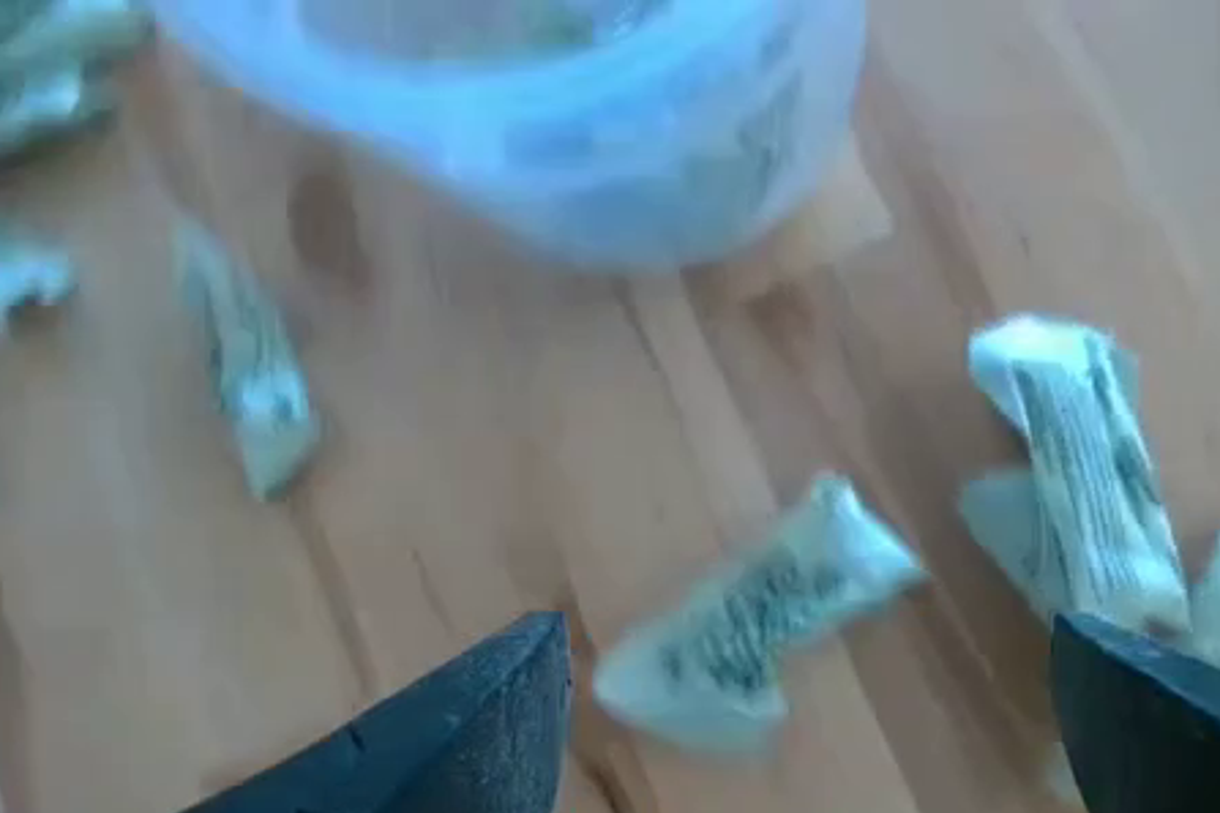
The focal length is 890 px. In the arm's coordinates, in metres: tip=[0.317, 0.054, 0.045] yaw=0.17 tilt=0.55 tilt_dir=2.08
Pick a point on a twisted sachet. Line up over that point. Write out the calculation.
Twisted sachet: pixel (751, 615)
Where the gripper would land: (855, 640)
Offset right in the picture: about -0.018 m
Offset up in the picture: about 0.005 m
Picture right, in the arm's axes = (cos(yaw), sin(yaw)) = (cos(0.17), sin(0.17)) = (0.986, 0.169)
Picture up, in the arm's axes = (-sin(yaw), cos(yaw)) = (-0.169, 0.986)
Move = offset right * picture right + offset up * picture up = -0.018 * (0.986, 0.169) + 0.005 * (-0.169, 0.986) = (-0.019, 0.002) m
New position = tip + move = (0.317, 0.054) + (-0.019, 0.002) = (0.298, 0.056) m
Distance to move = sqrt((-0.019)^2 + 0.002^2) = 0.019 m
Lined up to begin with (within 0.02 m)? 0.019 < 0.02, so yes
